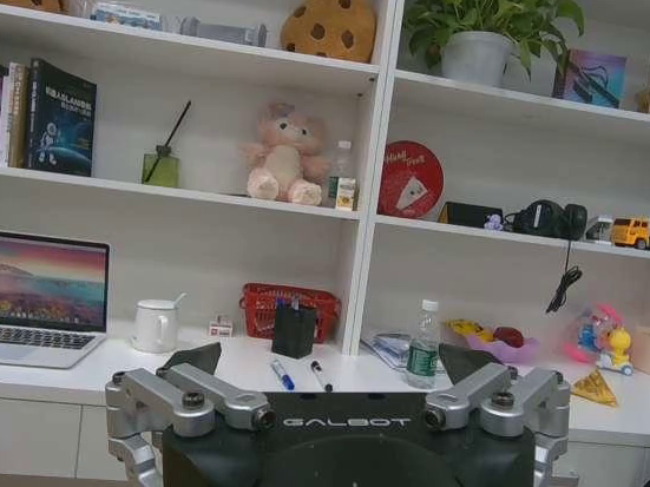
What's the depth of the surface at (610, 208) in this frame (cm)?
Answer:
Around 141.5 centimeters.
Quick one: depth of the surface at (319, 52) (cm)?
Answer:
Around 113.5 centimeters.
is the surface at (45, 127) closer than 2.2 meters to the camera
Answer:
Yes.
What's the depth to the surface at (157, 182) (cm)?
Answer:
Around 117.8 centimeters.
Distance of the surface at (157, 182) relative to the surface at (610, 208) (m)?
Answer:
Around 1.324 meters.
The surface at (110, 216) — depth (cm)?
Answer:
Around 120.2 centimeters.
